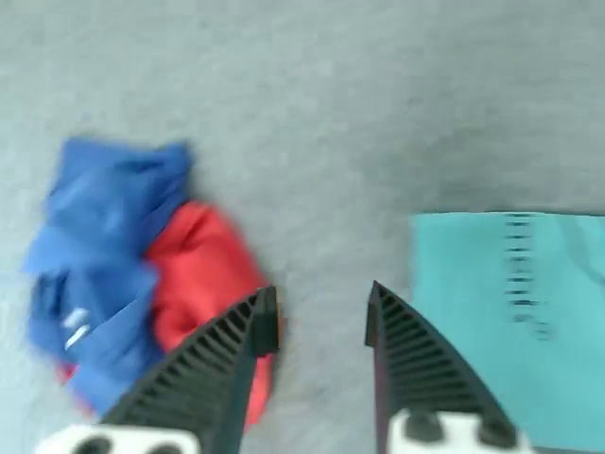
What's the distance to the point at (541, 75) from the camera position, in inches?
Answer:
12.0 in from the camera.
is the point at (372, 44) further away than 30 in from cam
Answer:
No.
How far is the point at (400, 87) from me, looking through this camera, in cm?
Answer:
Roughly 31.5 cm.
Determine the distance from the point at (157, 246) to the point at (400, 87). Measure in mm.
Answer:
Roughly 206 mm.
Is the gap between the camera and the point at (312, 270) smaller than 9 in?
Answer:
No.
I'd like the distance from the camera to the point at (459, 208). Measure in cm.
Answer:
Somewhere near 29.7 cm.
